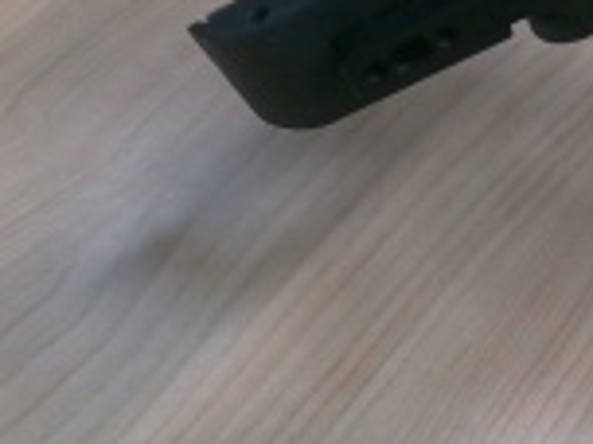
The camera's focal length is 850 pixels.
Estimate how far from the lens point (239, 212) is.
9.2 inches.
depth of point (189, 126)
9.7 inches.
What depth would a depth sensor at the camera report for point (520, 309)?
9.2 inches.
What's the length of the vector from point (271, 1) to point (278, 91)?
0.5 inches.
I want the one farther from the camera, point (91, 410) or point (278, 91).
Point (91, 410).
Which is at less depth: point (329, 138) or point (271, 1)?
Point (271, 1).
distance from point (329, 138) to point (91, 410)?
4.2 inches.
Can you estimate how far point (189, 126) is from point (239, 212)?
1.3 inches.
